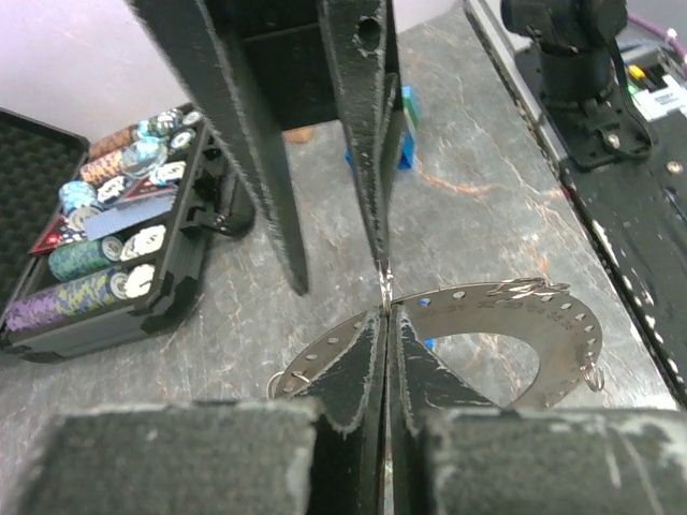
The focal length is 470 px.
### Let me know the depth of pixel 185,281. Give it in centimetres.
47.5

### Please tell me the depth of pixel 353,294 as seen from the camera. Give it in centimetres.
41.9

### In three-dimensional space, how far apart are pixel 353,294 and pixel 466,100, in centimetres?
25.9

